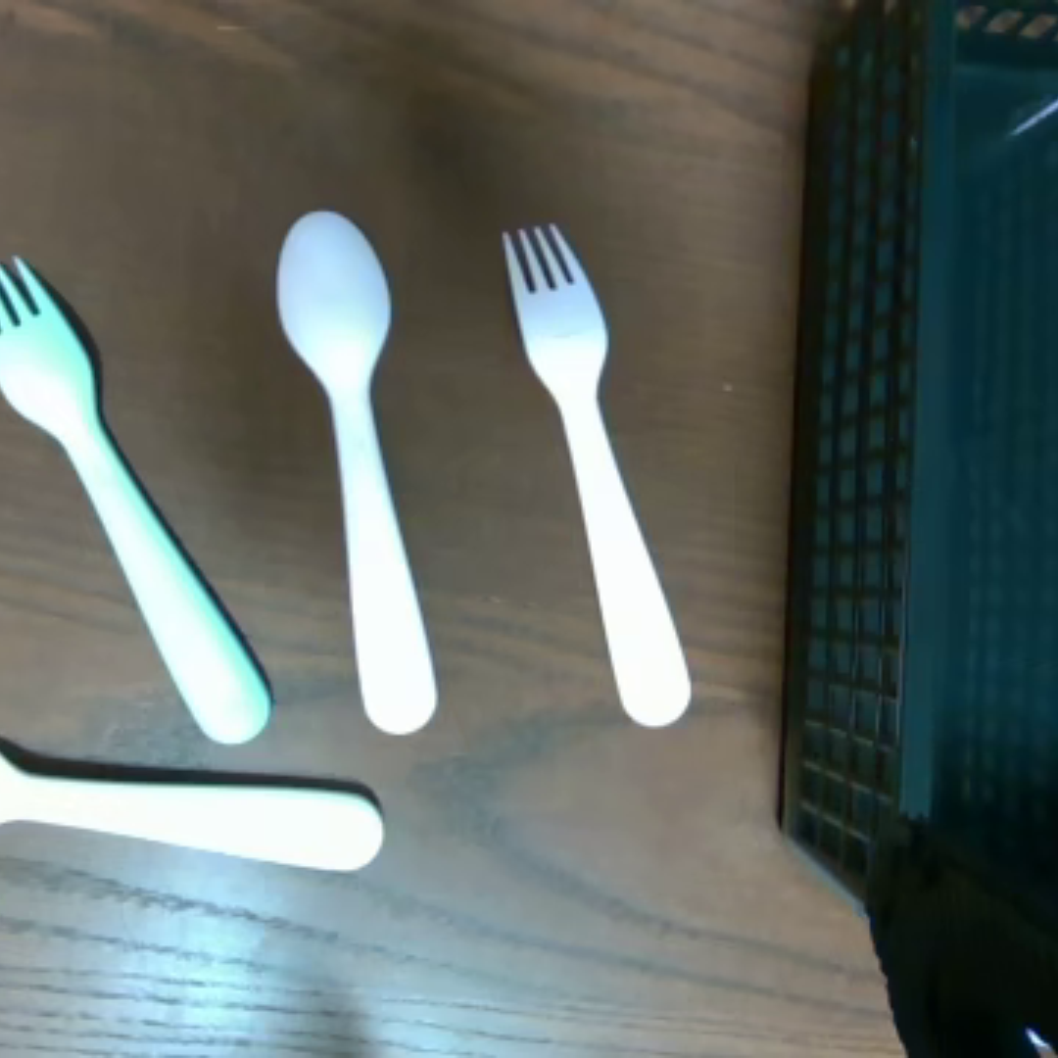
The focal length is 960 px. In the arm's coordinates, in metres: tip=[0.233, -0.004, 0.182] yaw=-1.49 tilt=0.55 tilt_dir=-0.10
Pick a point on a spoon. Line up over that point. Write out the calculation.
Spoon: pixel (330, 280)
Going straight down, the gripper lands at: (338, 695)
Offset right in the image ≈ -0.005 m
Offset up in the image ≈ 0.124 m
Image right, in the arm's axes = (cos(yaw), sin(yaw)) = (cos(-1.49), sin(-1.49)) = (0.081, -0.997)
Image up, in the arm's axes = (-sin(yaw), cos(yaw)) = (0.997, 0.081)
Move = offset right * image right + offset up * image up = -0.005 * (0.081, -0.997) + 0.124 * (0.997, 0.081) = (0.123, 0.015) m
New position = tip + move = (0.233, -0.004) + (0.123, 0.015) = (0.356, 0.011) m
Distance to move = sqrt(0.123^2 + 0.015^2) = 0.124 m
Lined up to begin with (within 0.02 m)? 0.124 >= 0.02, so no
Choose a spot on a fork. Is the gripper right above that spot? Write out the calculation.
Fork: pixel (559, 310)
Going straight down, the gripper lands at: (338, 695)
Offset right in the image ≈ 0.066 m
Offset up in the image ≈ 0.118 m
Image right, in the arm's axes = (cos(yaw), sin(yaw)) = (cos(-1.49), sin(-1.49)) = (0.081, -0.997)
Image up, in the arm's axes = (-sin(yaw), cos(yaw)) = (0.997, 0.081)
Move = offset right * image right + offset up * image up = 0.066 * (0.081, -0.997) + 0.118 * (0.997, 0.081) = (0.123, -0.056) m
New position = tip + move = (0.233, -0.004) + (0.123, -0.056) = (0.356, -0.060) m
Distance to move = sqrt(0.123^2 + (-0.056)^2) = 0.135 m
Lined up (within 0.02 m)? 0.135 >= 0.02, so no
